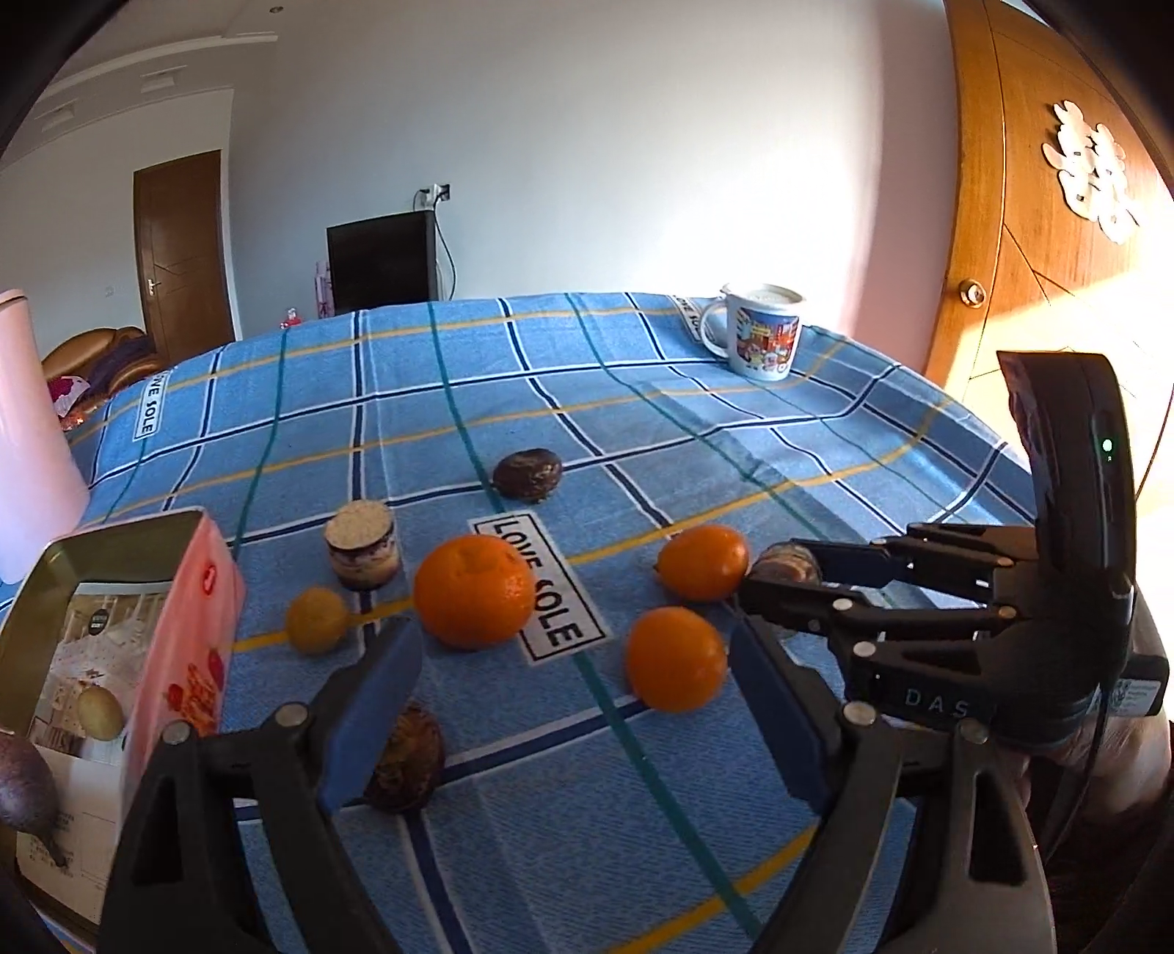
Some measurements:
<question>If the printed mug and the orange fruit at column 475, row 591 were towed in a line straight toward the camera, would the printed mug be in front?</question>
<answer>no</answer>
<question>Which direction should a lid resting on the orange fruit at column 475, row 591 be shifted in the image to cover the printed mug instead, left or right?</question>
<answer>right</answer>
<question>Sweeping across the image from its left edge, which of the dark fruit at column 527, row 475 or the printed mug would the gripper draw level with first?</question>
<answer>the dark fruit</answer>
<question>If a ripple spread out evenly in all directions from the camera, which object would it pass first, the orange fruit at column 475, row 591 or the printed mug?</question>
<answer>the orange fruit</answer>
